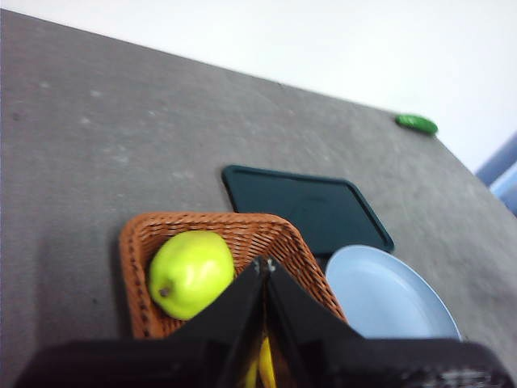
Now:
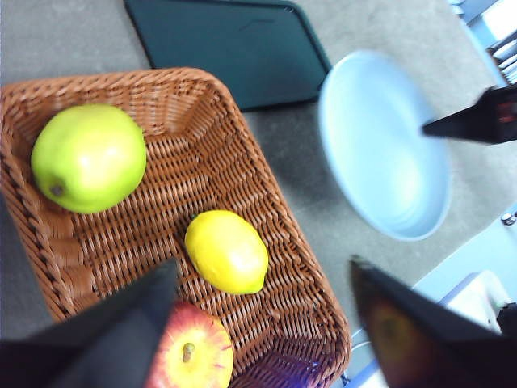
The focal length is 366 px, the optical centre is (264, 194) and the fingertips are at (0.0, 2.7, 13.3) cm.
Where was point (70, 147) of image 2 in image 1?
[182, 257]
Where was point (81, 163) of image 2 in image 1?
[187, 269]
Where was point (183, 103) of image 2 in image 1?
[262, 240]
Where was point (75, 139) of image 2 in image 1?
[186, 251]
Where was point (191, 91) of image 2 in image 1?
[270, 231]
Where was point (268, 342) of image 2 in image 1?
out of view
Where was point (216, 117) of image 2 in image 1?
[289, 253]
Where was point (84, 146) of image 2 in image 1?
[191, 257]
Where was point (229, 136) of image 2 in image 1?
[299, 269]
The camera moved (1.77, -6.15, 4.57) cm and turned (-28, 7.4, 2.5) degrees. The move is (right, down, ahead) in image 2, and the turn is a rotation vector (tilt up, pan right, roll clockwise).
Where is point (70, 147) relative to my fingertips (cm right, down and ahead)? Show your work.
Match in image 1: (182, 257)
Lens distortion: small
With the camera's turn undone = (182, 257) rotated by (28, -7.4, -2.5) degrees = (125, 77)
Shift in y = 77 - 147 = -70 px
Pixels from centre = 77 - 194 = -117 px
Depth = (focal length * move down - pixels from centre * move ahead) / shift = (366 * (-6.15) - (-117) * 4.57) / (-70) = (-2250.9 - (-534.69)) / (-70) = -1716.21 / (-70) = 24.5 cm
Right of the camera ~ -12.8 cm
Down from the camera ~ -3.1 cm
From the fingertips = (right, down, depth) - fingertips = (-12.8, -3.1, 24.5) - (0.0, 2.7, 13.3) = (-12.8, -5.8, 11.2) cm
If I closed now, would that point be between the fingertips? no
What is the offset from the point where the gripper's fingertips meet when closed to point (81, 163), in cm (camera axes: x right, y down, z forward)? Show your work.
Match in image 1: (187, 269)
Lens distortion: small
With the camera's turn undone = (187, 269) rotated by (28, -7.4, -2.5) degrees = (133, 90)
Shift in y = 90 - 163 = -73 px
Pixels from centre = 90 - 194 = -104 px
Depth = (focal length * move down - pixels from centre * move ahead) / shift = (366 * (-6.15) - (-104) * 4.57) / (-73) = (-2250.9 - (-475.28)) / (-73) = -1775.62 / (-73) = 24.3 cm
Right of the camera = (x - centre x) * depth / focal length = (81 - 264) * 24.3 / 366 = -12.2 cm
Down from the camera = (y - centre y) * depth / focal length = (163 - 194) * 24.3 / 366 = -2.1 cm
From the fingertips = (right, down, depth) - fingertips = (-12.2, -2.1, 24.3) - (0.0, 2.7, 13.3) = (-12.2, -4.8, 11.0) cm
If I closed now, would that point be between the fingertips? no
